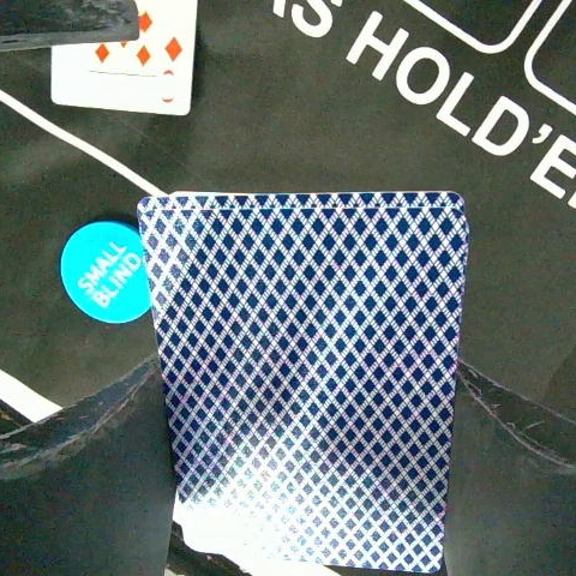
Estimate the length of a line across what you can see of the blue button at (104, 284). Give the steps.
Real size ~ 4.9 cm
Edge pixels: (96, 222), (110, 322)
Size in pixels = sqrt((110 - 96)**2 + (322 - 222)**2) = 101 px
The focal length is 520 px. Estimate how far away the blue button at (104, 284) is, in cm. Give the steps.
Depth = focal length * real size / size in pixels = 520 * 4.9 / 101 = 25.2 cm
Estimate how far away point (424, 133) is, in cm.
22.3
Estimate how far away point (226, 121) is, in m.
0.231
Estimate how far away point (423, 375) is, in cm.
10.5
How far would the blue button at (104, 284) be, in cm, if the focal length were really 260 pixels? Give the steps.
Depth = focal length * real size / size in pixels = 260 * 4.9 / 101 = 12.6 cm
